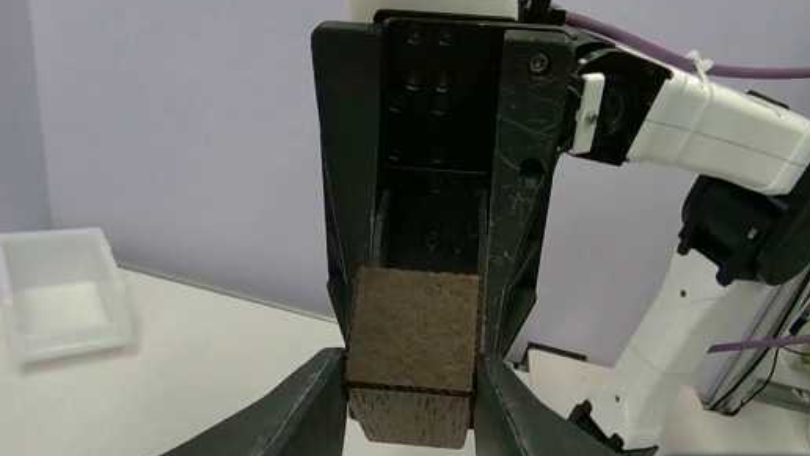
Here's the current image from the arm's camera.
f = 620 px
Distance from the end of the fingers to the dark brown notched wood block, please. 1.7 cm
